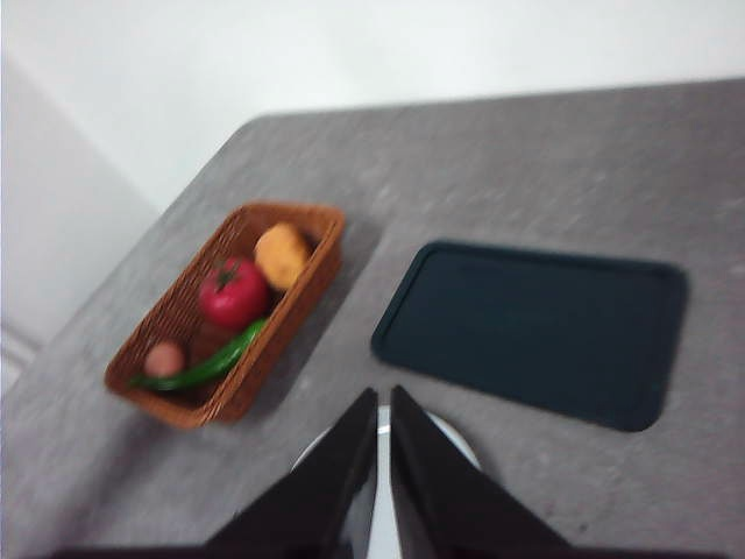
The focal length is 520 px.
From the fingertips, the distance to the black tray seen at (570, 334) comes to 38.0 cm.
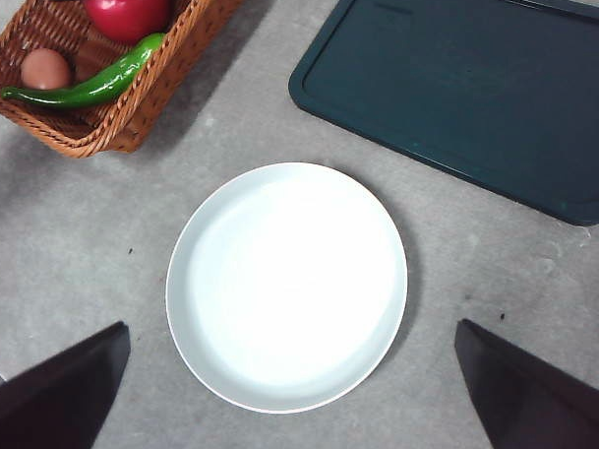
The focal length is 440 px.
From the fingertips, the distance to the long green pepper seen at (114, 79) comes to 37.0 cm.
